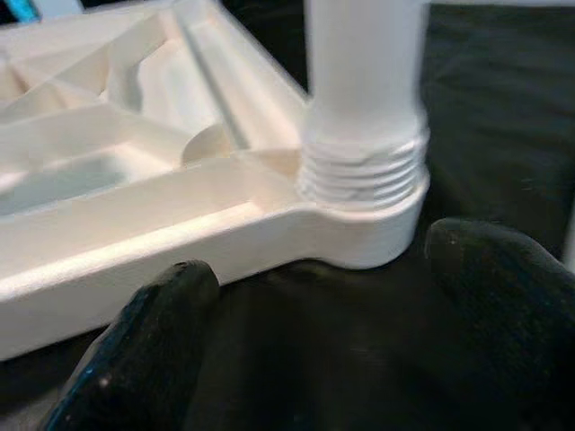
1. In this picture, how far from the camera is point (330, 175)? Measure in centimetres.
13.3 cm
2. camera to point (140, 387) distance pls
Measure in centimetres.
6.1 cm
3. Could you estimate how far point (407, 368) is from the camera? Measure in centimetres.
12.8 cm
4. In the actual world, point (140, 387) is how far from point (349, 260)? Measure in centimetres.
10.9 cm
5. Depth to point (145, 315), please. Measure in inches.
2.7 in
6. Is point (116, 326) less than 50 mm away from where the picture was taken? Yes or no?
no
